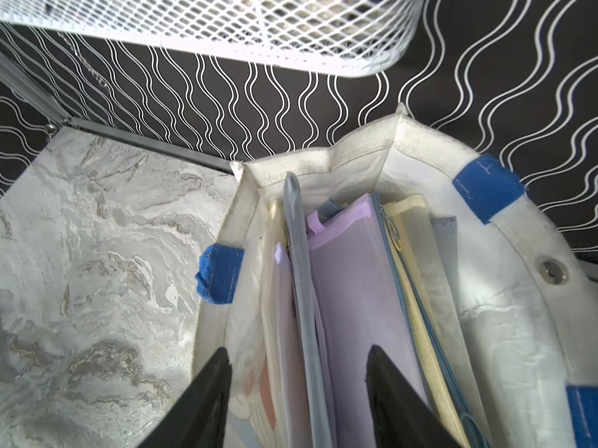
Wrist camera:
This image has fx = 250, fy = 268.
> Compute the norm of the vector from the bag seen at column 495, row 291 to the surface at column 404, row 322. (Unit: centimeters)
7.0
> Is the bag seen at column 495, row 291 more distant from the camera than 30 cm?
Nope
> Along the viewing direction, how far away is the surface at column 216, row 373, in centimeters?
8.5
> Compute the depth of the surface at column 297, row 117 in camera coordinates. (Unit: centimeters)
35.6
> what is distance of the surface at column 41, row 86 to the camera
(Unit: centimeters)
56.6
